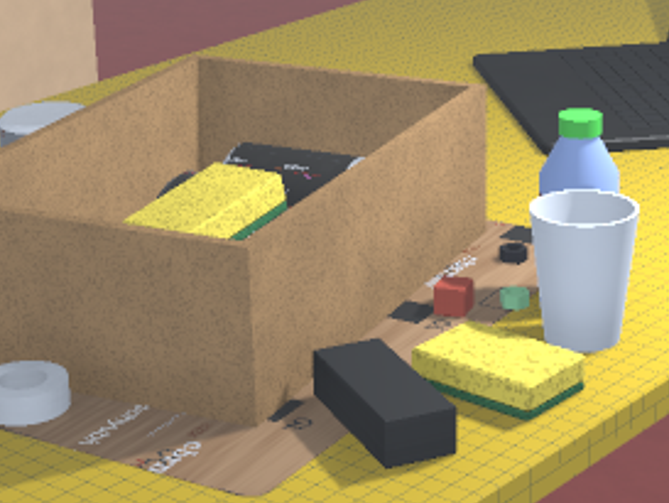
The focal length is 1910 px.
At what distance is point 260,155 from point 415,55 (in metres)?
0.584

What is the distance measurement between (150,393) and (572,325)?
0.937ft

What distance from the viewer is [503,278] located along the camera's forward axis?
1.418 metres

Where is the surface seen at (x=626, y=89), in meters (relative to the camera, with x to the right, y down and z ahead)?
(0.280, -0.155, 1.830)

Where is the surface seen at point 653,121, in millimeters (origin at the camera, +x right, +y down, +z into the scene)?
(290, -118, 1734)

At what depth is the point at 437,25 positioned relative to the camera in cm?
213.4

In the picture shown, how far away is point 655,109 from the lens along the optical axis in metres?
1.767

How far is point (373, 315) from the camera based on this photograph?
1336 mm

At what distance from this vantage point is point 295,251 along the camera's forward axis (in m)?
1.212

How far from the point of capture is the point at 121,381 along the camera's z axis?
1234 millimetres

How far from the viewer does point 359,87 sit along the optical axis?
1.511 meters

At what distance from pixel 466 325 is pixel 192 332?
7.64 inches

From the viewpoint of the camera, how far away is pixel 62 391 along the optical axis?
122.2cm
